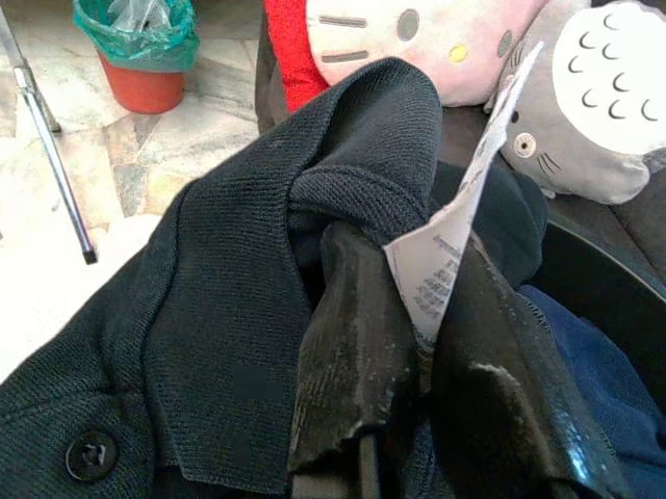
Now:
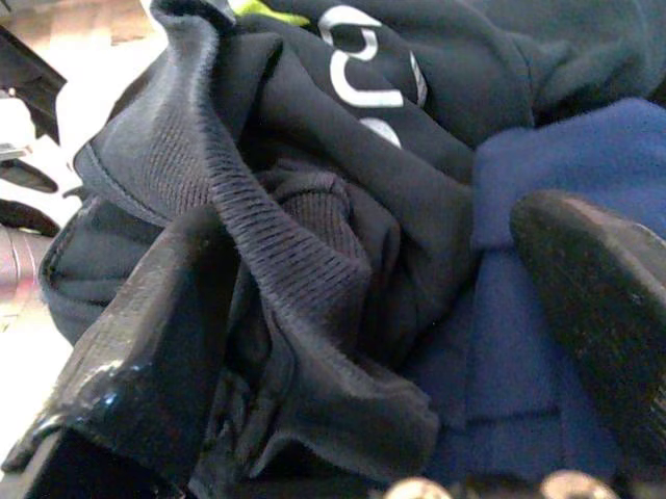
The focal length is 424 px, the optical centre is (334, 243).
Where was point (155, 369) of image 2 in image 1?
on the gripper
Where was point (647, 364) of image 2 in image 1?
on the gripper
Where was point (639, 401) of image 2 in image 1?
on the gripper
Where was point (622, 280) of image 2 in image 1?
on the gripper
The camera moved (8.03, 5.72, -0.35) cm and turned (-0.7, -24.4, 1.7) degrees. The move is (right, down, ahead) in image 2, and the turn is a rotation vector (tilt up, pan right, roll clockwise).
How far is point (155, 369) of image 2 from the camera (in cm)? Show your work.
Match in image 1: it moves with the camera, so can't triangulate
Depth: about 5.8 cm
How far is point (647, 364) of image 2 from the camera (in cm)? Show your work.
Match in image 1: it moves with the camera, so can't triangulate
Depth: about 6.1 cm
